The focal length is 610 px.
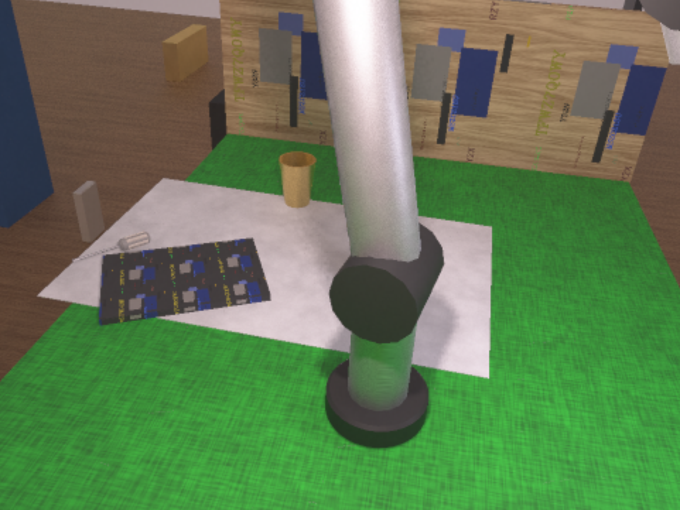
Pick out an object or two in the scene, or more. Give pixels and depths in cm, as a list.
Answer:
- screwdriver [125, 243]: 99.4 cm
- cup [297, 177]: 110.2 cm
- book [180, 280]: 93.0 cm

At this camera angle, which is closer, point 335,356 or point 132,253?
point 335,356

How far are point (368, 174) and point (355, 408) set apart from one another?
293 mm

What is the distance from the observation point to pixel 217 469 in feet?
2.21

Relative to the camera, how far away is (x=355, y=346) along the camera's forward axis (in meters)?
0.67

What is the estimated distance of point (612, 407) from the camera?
76.6cm

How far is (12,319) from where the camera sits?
6.367 feet

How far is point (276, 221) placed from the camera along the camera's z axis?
1.10 metres

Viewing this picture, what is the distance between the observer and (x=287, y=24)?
1.28 meters

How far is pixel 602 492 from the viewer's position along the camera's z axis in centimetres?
66.6

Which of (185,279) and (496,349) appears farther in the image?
(185,279)

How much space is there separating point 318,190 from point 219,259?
308 mm

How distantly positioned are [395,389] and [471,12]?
0.84 metres

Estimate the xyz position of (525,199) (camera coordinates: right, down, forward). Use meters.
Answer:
(0.373, -0.111, 1.216)

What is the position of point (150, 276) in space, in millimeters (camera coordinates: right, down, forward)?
(-286, 31, 936)

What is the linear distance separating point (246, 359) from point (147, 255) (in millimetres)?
284

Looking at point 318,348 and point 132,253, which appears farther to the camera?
point 132,253

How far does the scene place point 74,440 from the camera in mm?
699
